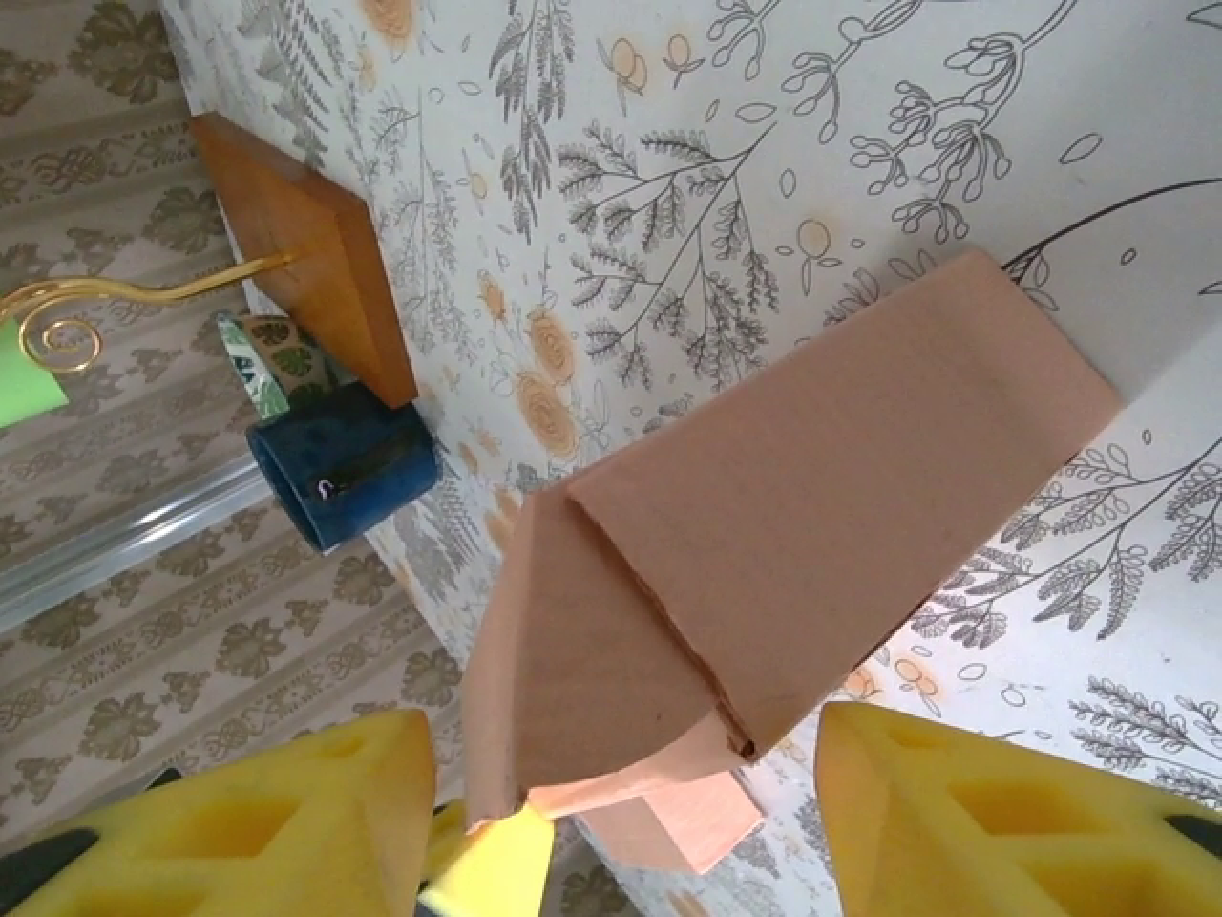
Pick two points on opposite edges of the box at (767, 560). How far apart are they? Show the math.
Physical span ≈ 4.2 cm
Edges: (687, 416), (837, 687)
Apparent span = √((837 - 687)² + (687 - 416)²) = 310 px
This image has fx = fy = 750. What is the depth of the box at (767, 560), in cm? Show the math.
Depth = focal length × physical span / apparent span = 750 × 4.2 / 310 = 10.2 cm
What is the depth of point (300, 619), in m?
0.827
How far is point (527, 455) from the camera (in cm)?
35.9
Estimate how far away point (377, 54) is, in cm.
28.4
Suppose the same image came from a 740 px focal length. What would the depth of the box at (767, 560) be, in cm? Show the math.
Depth = focal length × physical span / apparent span = 740 × 4.2 / 310 = 10.0 cm
